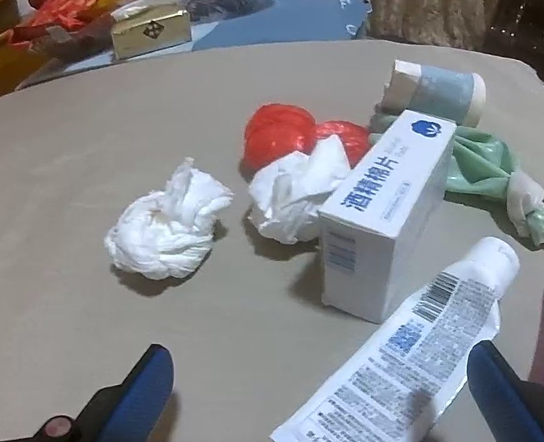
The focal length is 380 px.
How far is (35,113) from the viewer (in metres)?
0.42

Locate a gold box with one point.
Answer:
[151, 30]

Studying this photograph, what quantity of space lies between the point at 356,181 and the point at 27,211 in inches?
10.07

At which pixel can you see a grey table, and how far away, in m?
(11, 163), 0.325 m

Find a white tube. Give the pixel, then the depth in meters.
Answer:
[402, 368], 0.141 meters

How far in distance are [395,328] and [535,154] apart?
0.21 m

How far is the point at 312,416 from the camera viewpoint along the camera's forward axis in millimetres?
134

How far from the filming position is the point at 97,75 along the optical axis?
0.47 meters

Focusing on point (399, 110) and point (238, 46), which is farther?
point (238, 46)

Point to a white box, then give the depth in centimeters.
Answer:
[383, 213], 13.7 centimeters

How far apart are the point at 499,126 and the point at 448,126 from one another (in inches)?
5.76

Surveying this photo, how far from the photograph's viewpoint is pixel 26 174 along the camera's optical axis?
30.3 cm

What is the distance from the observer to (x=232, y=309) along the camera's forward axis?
17.9 centimetres

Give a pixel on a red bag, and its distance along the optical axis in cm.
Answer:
[284, 132], 22.4 cm

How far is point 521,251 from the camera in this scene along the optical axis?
0.18 m

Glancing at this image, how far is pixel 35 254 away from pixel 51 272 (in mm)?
27

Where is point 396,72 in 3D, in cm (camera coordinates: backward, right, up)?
(-23.1, 8.0, 10.0)

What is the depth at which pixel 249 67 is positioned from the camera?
0.41 meters

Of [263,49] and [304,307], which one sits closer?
[304,307]

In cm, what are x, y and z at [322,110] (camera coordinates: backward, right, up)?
(-31.3, 4.1, 9.5)

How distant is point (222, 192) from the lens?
19.6 centimetres

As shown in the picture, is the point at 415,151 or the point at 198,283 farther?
the point at 198,283
